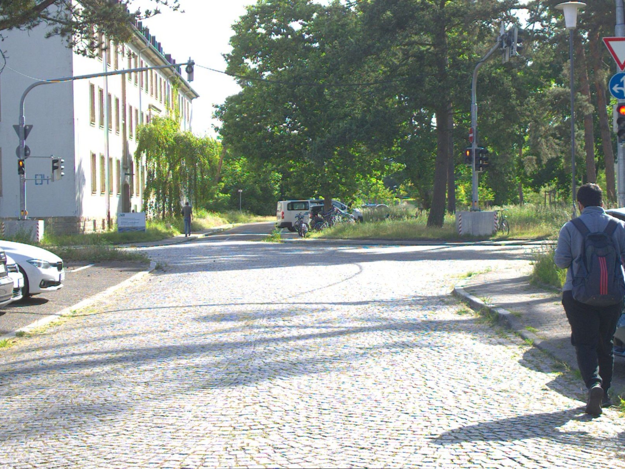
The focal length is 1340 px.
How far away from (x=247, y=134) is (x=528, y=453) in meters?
63.1

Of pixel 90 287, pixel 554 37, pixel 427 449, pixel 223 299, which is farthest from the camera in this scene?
pixel 554 37

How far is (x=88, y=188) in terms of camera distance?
204 feet

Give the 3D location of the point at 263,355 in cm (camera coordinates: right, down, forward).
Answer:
(-49, 120, 1340)

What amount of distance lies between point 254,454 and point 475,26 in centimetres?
4500

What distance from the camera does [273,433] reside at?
8.78 metres

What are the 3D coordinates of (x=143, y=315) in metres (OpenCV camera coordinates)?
(-2.35, 1.13, 18.70)

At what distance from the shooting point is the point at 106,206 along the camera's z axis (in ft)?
222

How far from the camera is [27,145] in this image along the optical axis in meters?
62.1

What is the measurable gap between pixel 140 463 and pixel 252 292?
1521 centimetres

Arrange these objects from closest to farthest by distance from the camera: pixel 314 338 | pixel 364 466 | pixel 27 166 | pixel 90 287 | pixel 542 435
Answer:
pixel 364 466 → pixel 542 435 → pixel 314 338 → pixel 90 287 → pixel 27 166

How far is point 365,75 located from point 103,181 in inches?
623

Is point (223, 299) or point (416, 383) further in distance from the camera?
point (223, 299)

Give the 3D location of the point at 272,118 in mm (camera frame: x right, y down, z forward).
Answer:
(-2123, -6139, 71151)

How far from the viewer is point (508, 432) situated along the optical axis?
883 cm

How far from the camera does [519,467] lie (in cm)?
773

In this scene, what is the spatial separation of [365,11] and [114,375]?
1860 inches

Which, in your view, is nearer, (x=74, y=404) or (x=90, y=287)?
(x=74, y=404)

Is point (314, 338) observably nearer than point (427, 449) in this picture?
No

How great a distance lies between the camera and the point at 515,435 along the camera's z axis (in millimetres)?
8828

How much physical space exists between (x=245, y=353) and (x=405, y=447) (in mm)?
5382

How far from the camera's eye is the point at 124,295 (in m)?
24.3

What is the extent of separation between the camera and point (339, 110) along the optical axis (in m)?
68.4
